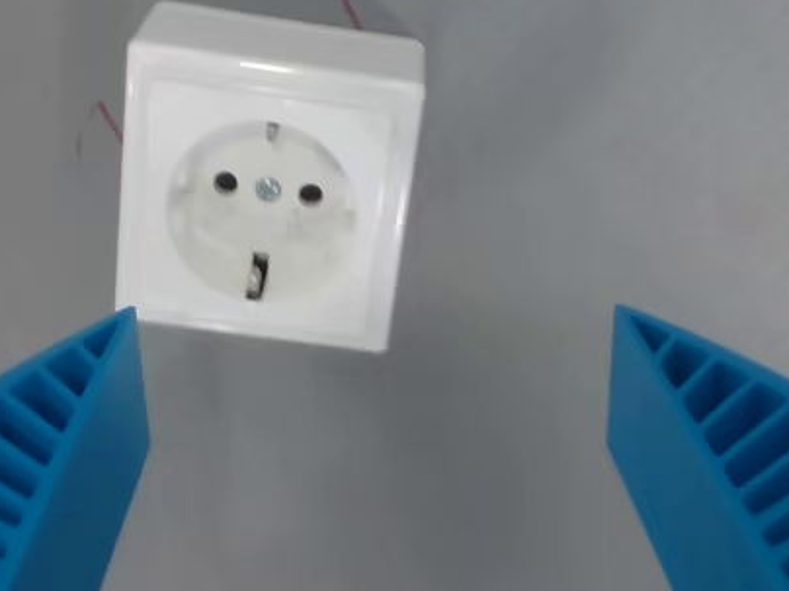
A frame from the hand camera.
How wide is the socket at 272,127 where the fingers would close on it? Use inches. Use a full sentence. Width-wise, the socket at 272,127 comes in at 2.3 in.
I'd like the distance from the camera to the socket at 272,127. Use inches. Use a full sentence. The distance between the lens and the socket at 272,127 is 9.5 in.
